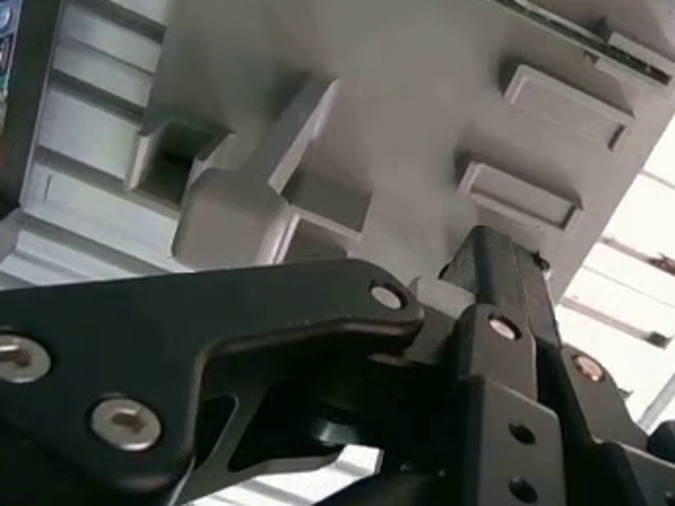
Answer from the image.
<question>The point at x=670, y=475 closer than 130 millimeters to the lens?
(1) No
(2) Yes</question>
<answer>(2) Yes</answer>
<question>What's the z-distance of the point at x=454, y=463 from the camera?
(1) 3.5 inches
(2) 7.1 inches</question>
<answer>(1) 3.5 inches</answer>
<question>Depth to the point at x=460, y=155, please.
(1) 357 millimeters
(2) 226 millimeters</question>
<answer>(1) 357 millimeters</answer>
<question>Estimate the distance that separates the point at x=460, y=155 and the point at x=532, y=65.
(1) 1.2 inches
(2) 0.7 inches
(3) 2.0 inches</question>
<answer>(3) 2.0 inches</answer>
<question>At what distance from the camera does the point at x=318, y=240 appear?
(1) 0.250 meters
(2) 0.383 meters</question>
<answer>(2) 0.383 meters</answer>
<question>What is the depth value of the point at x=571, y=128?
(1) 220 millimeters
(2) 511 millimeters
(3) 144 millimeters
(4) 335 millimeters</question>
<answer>(4) 335 millimeters</answer>
